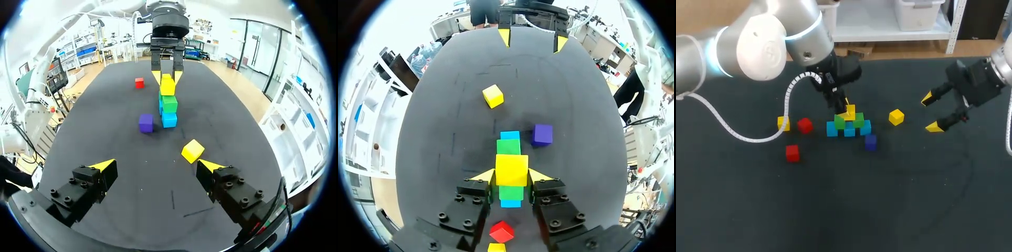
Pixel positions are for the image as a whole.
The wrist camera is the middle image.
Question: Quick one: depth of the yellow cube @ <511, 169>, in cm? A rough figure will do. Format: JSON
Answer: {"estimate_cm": 11}

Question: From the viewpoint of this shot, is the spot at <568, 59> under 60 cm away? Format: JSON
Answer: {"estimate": true}

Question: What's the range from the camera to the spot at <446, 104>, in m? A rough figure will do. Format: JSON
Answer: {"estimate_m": 0.23}

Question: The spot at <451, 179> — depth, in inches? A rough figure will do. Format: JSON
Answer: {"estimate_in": 7}

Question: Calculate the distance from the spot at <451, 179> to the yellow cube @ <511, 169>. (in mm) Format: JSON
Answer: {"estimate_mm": 143}

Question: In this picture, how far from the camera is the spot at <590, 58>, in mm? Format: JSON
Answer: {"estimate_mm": 314}

